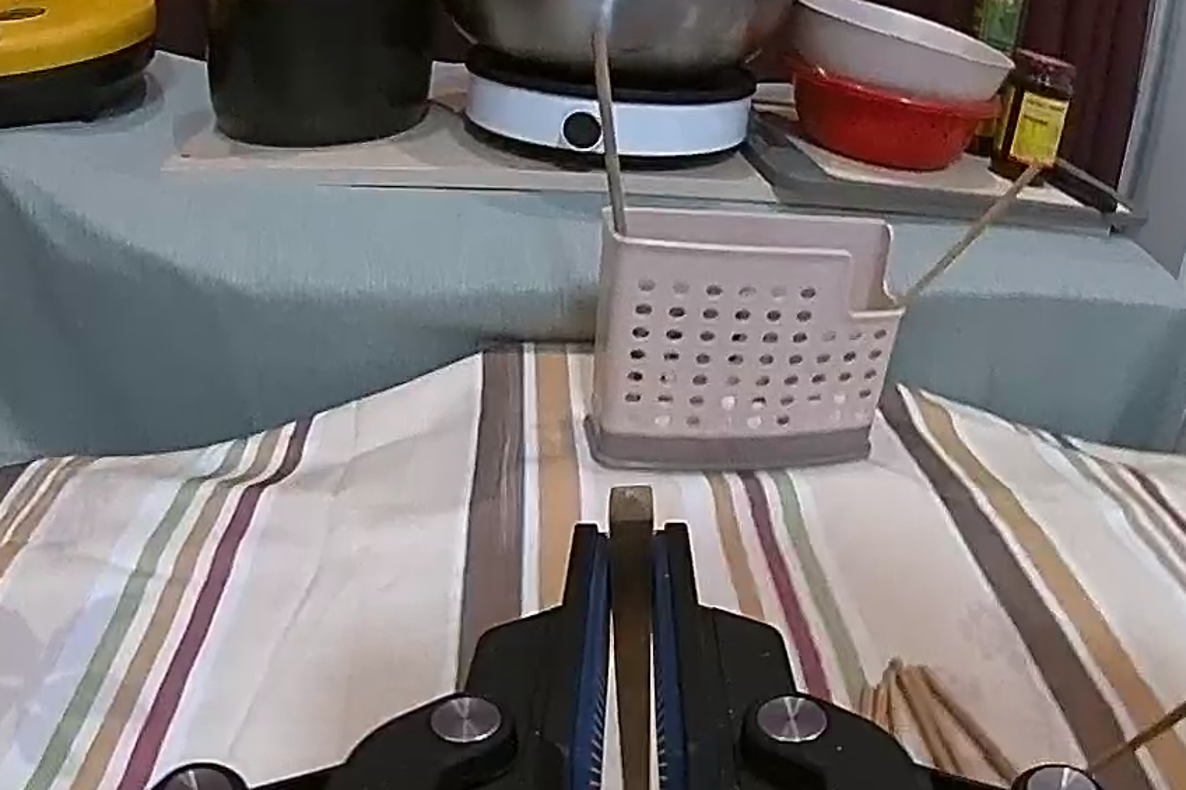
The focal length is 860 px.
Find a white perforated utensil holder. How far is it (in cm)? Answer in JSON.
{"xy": [743, 329], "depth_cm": 49.2}
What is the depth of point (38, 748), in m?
0.272
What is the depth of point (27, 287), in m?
0.562
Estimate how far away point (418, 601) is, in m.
0.402
